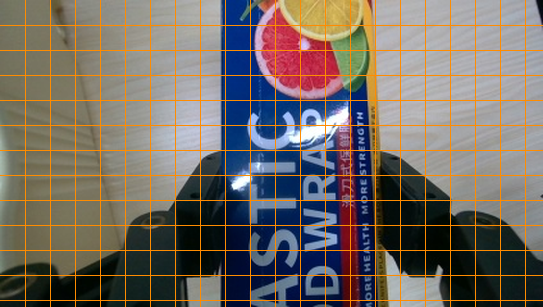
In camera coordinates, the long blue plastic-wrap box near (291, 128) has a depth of 9 cm.
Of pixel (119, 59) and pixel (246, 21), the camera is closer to pixel (246, 21).
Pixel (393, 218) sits 8 cm from the camera.
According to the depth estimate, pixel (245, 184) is 9 cm from the camera.
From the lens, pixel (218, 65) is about 27 cm away.
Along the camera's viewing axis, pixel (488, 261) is 5 cm out.
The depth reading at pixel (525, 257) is 5 cm.
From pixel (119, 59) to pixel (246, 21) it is 22 cm.
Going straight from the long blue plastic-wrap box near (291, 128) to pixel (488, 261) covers 6 cm.
